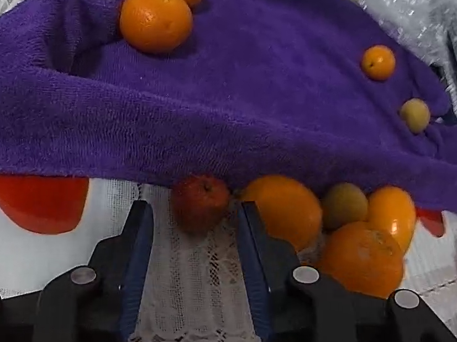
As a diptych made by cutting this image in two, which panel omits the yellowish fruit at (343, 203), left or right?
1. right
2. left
2
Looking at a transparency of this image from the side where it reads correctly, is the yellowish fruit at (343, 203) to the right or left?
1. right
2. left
1
